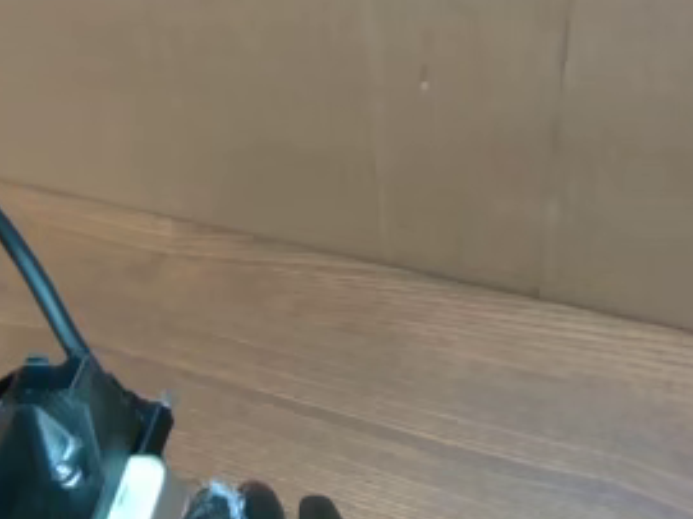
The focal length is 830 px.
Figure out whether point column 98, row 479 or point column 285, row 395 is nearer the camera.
point column 98, row 479
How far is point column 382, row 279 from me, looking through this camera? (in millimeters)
about 799 mm
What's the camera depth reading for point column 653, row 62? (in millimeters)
about 548 mm
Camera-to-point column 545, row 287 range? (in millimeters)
about 751 mm
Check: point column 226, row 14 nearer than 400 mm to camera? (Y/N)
N
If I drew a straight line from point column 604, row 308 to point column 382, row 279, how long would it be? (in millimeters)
about 200 mm
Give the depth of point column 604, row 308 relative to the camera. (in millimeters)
about 740 mm
